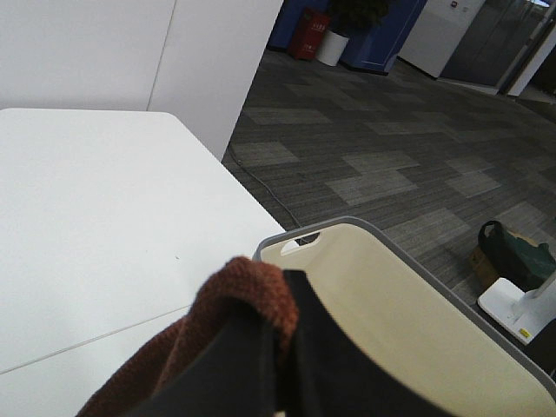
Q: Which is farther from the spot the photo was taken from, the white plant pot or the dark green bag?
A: The white plant pot.
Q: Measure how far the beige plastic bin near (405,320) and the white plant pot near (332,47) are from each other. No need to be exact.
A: 5581 mm.
